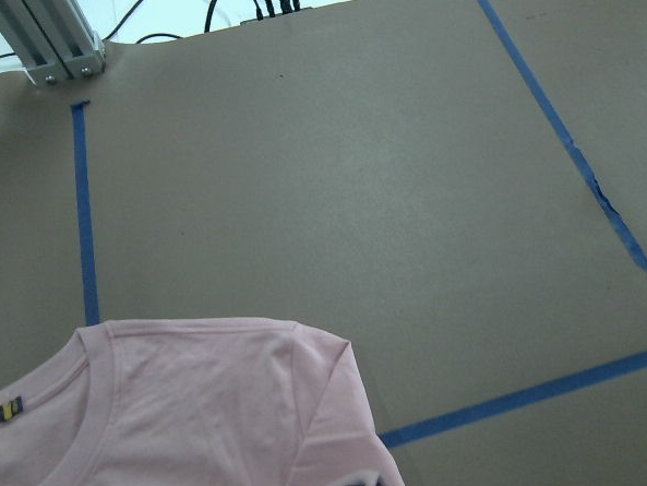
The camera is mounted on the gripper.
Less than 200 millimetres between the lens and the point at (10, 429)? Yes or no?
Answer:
no
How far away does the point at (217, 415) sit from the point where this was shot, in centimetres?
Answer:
33
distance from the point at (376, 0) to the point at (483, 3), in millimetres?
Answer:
105
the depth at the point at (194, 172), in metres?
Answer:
0.42
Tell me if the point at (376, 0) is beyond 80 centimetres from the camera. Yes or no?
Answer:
no
